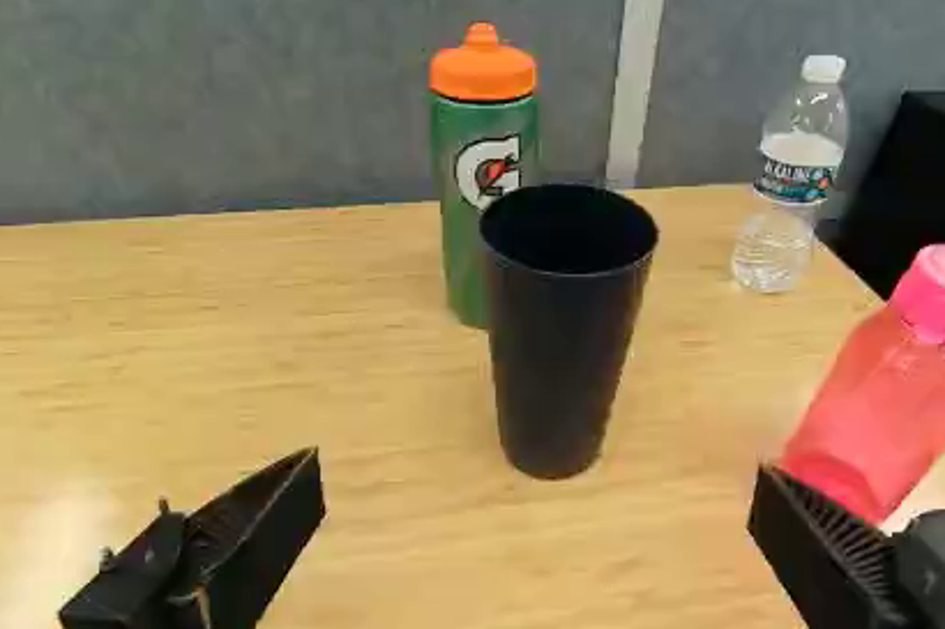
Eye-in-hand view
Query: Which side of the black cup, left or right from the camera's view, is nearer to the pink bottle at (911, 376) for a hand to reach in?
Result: right
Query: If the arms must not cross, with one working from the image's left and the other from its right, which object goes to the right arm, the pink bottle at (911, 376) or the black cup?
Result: the pink bottle
